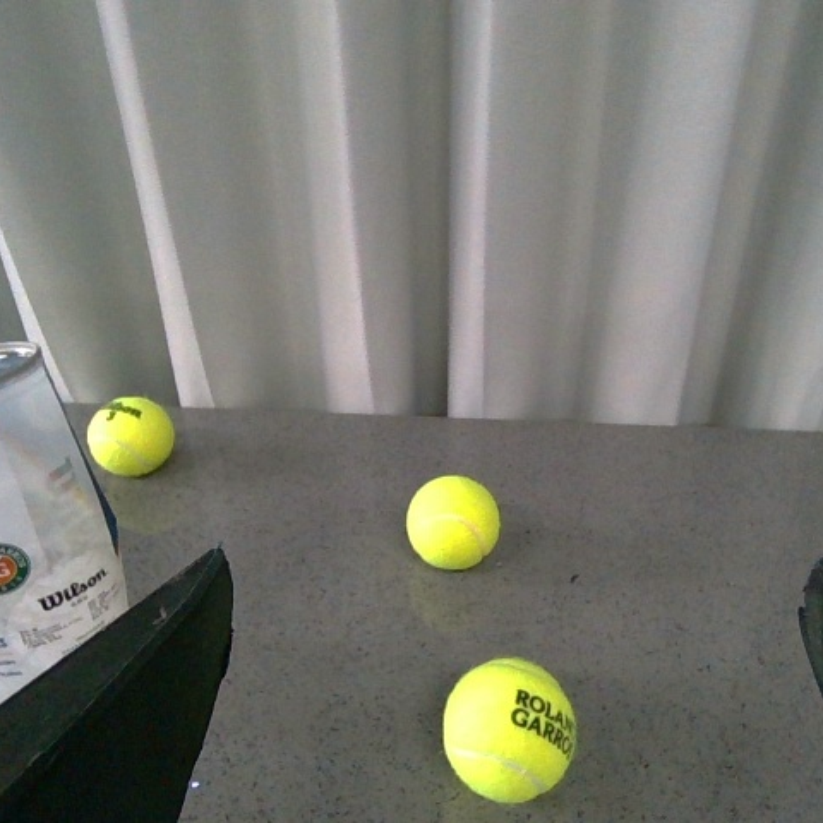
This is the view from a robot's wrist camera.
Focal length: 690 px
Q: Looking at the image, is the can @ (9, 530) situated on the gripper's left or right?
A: Left
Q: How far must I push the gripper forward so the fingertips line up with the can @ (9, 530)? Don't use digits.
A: Fifteen centimetres
